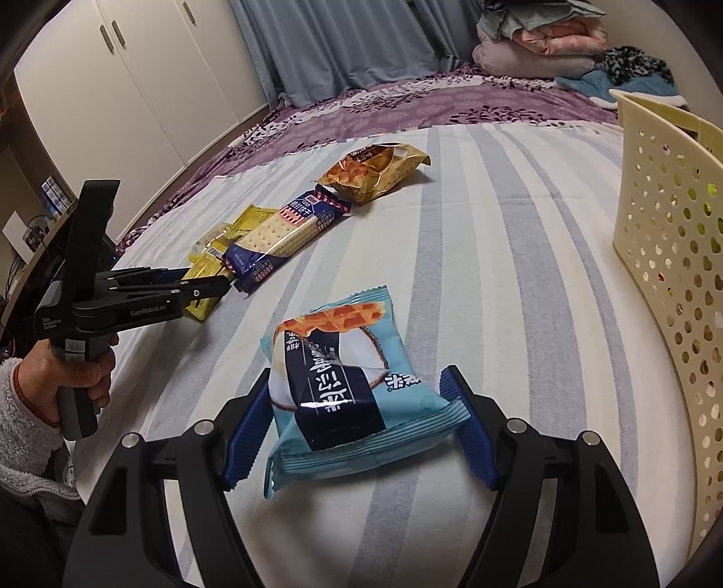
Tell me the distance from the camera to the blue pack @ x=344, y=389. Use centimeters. ~8.8 cm
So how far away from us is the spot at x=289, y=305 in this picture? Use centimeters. ~19.2 cm
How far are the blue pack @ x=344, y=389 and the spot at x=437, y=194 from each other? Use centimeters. ~19.5 cm
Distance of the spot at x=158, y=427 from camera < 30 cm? yes
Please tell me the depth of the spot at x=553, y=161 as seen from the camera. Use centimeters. ~21.4 cm
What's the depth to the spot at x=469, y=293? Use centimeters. ~15.0 cm
